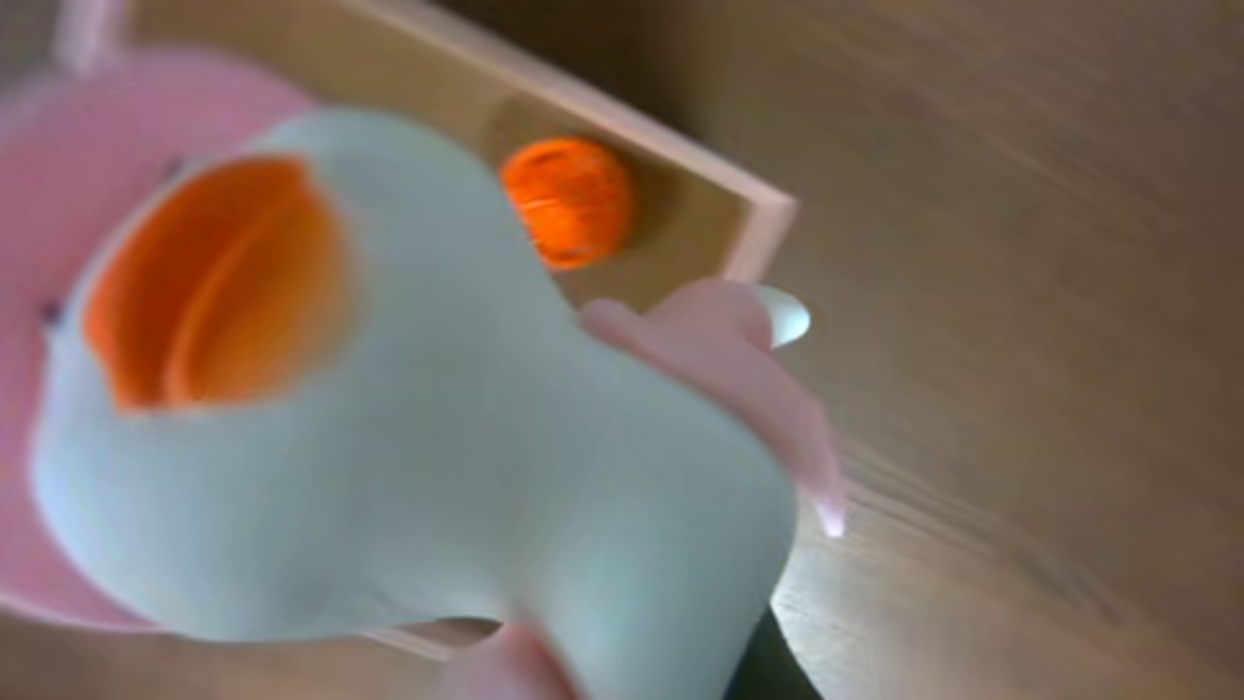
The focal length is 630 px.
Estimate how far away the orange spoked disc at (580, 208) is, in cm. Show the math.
Actual size ≈ 5.2 cm
Edge pixels: (546, 141), (606, 257)
Size in pixels = sqrt((606 - 546)^2 + (257 - 141)^2) = 131 px
Distance from the camera = focal length * actual size / size in pixels = 630 * 5.2 / 131 = 25.0 cm
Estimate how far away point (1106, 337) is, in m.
0.310
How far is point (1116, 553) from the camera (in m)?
0.347
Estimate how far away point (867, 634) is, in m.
0.353
